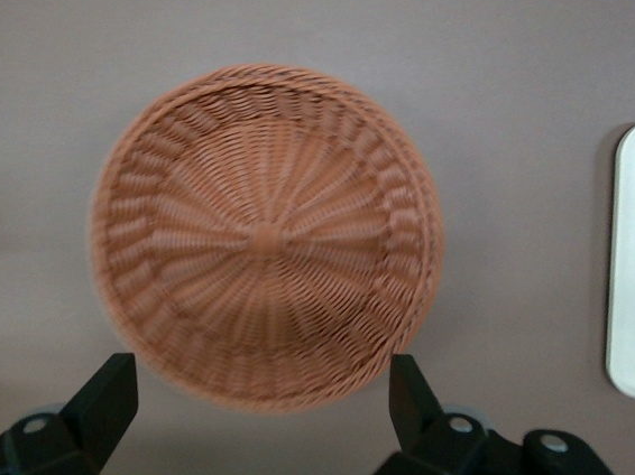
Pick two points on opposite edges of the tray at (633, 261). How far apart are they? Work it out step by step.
Physical size ~ 25.5 cm
Edges: (629, 130), (629, 396)
Apparent size = 396 - 130 = 266 px
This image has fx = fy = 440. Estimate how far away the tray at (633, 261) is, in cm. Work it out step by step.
Depth = focal length * physical size / apparent size = 440 * 25.5 / 266 = 42.2 cm
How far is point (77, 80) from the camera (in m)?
0.396
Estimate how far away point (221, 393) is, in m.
0.381
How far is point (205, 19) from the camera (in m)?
0.388
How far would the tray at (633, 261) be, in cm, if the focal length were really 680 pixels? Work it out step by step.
Depth = focal length * physical size / apparent size = 680 * 25.5 / 266 = 65.2 cm
